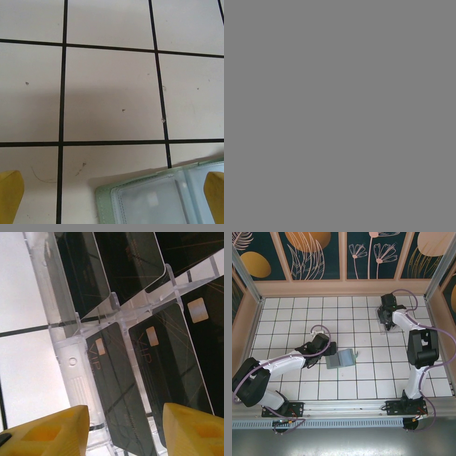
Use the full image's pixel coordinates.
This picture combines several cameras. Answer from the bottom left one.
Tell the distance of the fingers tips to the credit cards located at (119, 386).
About 0.031 meters
